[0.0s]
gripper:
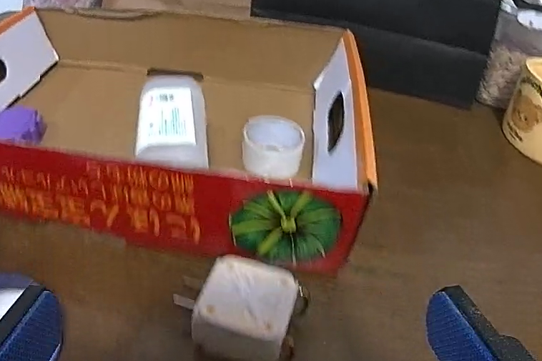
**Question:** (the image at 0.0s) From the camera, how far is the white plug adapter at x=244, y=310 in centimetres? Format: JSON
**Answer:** {"estimate_cm": 19.2}

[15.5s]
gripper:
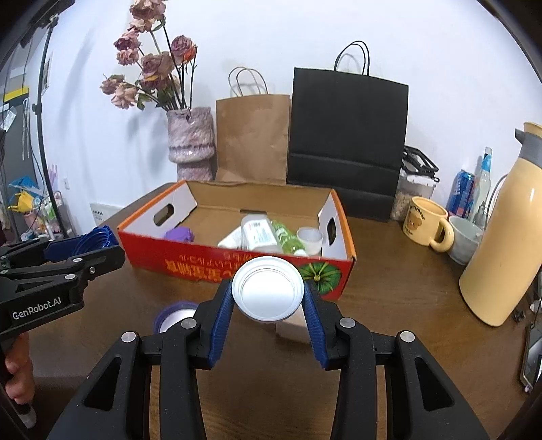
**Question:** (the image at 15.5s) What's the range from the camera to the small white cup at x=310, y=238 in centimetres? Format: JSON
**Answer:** {"estimate_cm": 33.5}

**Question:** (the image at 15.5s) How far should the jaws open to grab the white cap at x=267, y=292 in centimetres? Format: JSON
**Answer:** {"estimate_cm": 4.0}

